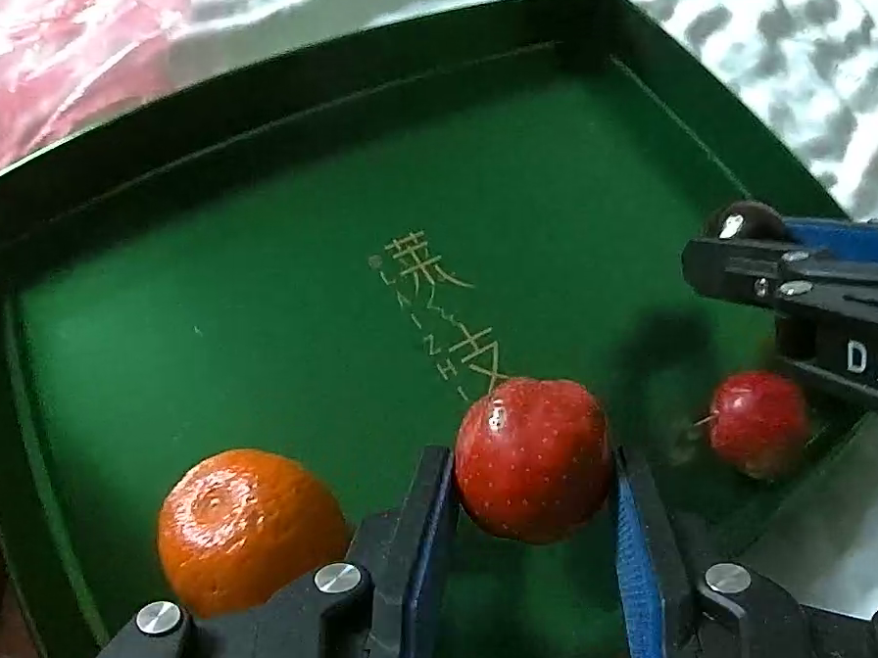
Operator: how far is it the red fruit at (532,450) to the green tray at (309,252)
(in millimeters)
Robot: 122 millimeters.
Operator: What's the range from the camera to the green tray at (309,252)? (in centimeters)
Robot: 19.0 centimeters.
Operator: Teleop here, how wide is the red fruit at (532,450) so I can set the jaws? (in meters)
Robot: 0.029 meters.
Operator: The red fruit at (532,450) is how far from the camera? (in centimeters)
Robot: 10.4 centimeters.
